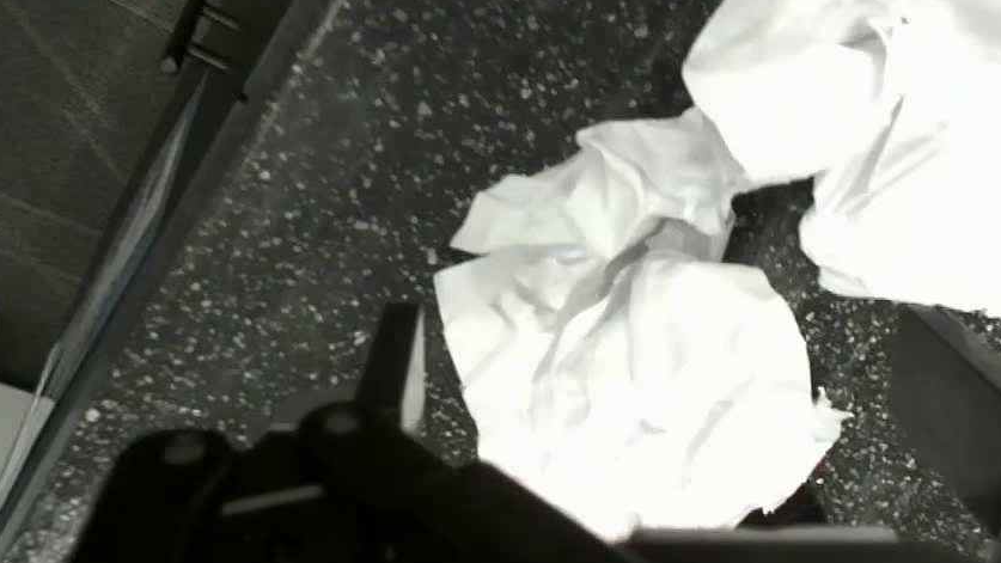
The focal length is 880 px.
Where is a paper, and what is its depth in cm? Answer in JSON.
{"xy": [626, 343], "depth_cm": 20.3}
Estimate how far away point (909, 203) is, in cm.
19.0
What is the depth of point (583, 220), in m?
0.200
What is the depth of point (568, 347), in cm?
20.9
